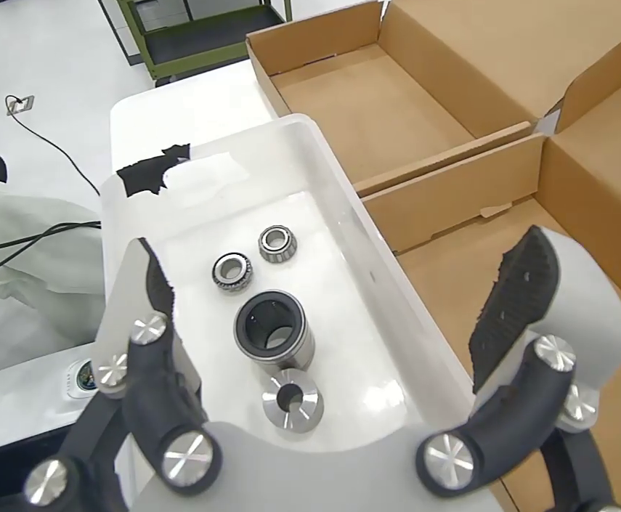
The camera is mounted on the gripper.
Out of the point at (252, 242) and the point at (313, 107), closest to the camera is the point at (252, 242).
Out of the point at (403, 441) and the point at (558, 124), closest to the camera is the point at (403, 441).
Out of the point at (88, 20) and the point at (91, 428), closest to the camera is the point at (91, 428).
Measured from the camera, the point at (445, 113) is forty-one centimetres away.
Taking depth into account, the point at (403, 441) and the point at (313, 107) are forty-five centimetres apart.
